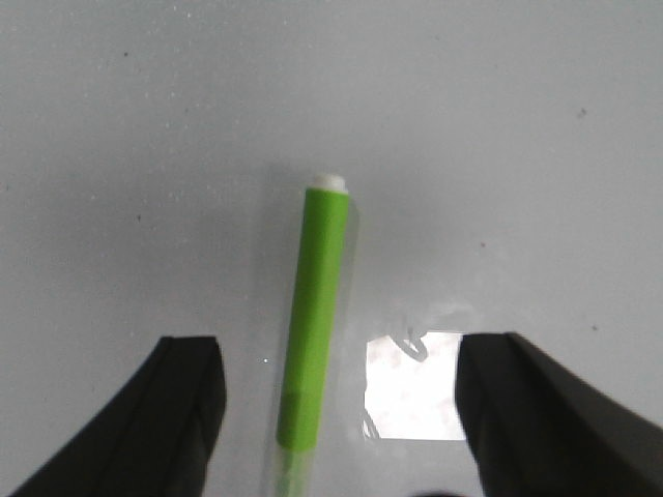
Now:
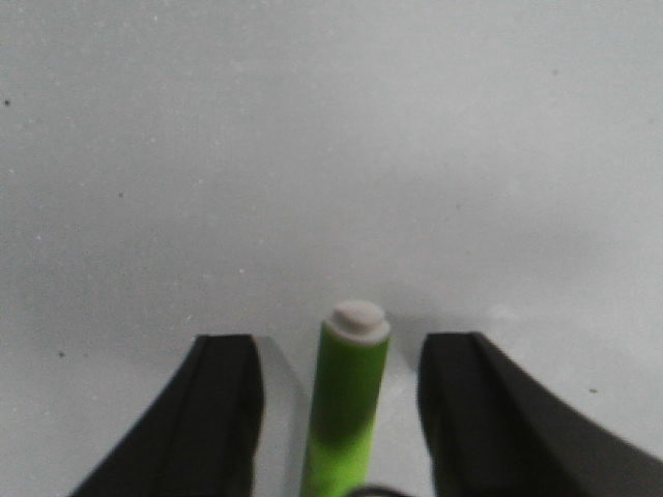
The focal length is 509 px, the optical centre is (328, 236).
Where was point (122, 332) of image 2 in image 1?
[182, 202]
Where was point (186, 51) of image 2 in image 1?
[232, 33]
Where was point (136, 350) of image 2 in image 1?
[189, 215]
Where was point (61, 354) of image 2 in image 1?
[143, 217]
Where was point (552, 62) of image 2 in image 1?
[436, 41]
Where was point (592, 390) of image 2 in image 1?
[482, 248]
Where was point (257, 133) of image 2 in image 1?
[269, 78]
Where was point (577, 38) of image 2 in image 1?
[448, 28]
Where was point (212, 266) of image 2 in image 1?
[240, 160]
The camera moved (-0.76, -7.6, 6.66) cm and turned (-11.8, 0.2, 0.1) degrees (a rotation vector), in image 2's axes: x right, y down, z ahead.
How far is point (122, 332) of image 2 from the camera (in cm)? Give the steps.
Match in image 1: (182, 202)
Lens distortion: small
Without the rotation = (182, 202) rotated by (11.8, -0.2, -0.1) degrees = (175, 94)
Disparity in y = 94 - 332 = -238 px
Pixels from centre = 94 - 236 = -142 px
Depth = (focal length * move down - pixels from centre * move ahead) / disparity = (509 * (-7.6) - (-142) * 6.66) / (-238) = (-3868.4 - (-945.72)) / (-238) = -2922.68 / (-238) = 12.3 cm
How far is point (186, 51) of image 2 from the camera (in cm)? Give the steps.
Match in image 1: (232, 33)
Lens distortion: small
Without the rotation = (232, 33) rotated by (11.8, -0.2, -0.1) degrees = (219, -101)
Disparity in y = -101 - 51 = -152 px
Pixels from centre = -101 - 236 = -337 px
Depth = (focal length * move down - pixels from centre * move ahead) / disparity = (509 * (-7.6) - (-337) * 6.66) / (-152) = (-3868.4 - (-2244.42)) / (-152) = -1623.98 / (-152) = 10.7 cm
